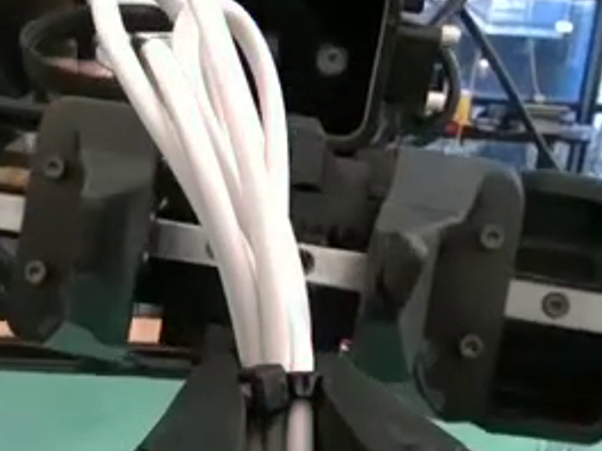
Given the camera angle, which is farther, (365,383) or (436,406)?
(436,406)

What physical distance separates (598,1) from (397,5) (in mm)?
4950

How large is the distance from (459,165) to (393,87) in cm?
5.2

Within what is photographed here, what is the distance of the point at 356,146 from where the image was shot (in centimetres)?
19.2

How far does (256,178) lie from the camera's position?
0.13 metres

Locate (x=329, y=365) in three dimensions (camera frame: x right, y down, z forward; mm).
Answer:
(4, 19, 102)

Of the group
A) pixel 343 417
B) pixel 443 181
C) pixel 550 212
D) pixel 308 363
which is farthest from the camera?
pixel 550 212

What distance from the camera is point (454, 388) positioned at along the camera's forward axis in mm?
158

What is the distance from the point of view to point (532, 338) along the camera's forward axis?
17.7cm

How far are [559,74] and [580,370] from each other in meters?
4.85

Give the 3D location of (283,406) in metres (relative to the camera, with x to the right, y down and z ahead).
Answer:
(-0.003, 0.025, 0.101)

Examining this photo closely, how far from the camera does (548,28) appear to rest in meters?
4.67

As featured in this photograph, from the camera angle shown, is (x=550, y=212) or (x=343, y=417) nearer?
(x=343, y=417)

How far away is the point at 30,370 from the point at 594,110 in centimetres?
466.1

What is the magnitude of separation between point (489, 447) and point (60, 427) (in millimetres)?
332

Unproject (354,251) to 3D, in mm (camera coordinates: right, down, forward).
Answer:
(12, 6, 174)

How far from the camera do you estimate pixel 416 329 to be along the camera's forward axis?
15.6 centimetres

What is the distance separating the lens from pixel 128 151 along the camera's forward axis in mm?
155

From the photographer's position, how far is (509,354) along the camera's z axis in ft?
0.58

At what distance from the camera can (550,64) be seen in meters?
4.69

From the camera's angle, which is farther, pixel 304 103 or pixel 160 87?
pixel 304 103

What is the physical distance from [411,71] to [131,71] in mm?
98

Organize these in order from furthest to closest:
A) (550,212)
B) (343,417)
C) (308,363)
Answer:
(550,212) > (308,363) > (343,417)
